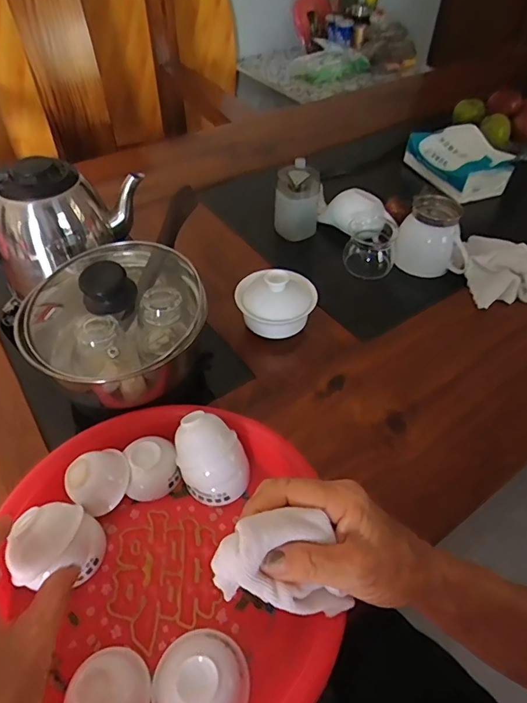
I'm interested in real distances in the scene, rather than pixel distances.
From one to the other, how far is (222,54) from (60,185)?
4.344 ft

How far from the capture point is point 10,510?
1.139 feet

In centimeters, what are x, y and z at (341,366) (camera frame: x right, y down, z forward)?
(8.1, 1.5, 47.5)

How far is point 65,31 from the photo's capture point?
46.40 inches

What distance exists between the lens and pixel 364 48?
153.1 centimetres

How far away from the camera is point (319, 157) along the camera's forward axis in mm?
836

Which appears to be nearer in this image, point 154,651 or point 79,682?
point 79,682

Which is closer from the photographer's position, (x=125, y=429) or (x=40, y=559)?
(x=40, y=559)

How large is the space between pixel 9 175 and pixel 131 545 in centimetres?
36.4

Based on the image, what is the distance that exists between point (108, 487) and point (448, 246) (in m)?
0.463

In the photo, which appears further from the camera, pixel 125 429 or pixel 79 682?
pixel 125 429

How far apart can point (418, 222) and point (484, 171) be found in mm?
234

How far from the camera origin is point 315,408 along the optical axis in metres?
0.450

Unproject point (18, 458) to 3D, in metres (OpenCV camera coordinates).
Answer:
(-0.216, 0.094, 0.407)

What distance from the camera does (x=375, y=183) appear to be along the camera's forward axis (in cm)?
81.7

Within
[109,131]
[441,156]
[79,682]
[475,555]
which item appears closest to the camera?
[79,682]

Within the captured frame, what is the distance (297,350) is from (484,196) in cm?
45.8

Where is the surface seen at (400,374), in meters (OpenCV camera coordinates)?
(0.139, 0.024, 0.468)

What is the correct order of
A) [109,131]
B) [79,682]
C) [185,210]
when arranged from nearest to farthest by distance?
[79,682] → [185,210] → [109,131]

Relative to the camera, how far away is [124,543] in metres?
0.356

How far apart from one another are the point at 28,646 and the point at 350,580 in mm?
169

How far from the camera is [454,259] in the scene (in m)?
0.569

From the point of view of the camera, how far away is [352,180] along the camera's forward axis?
834mm
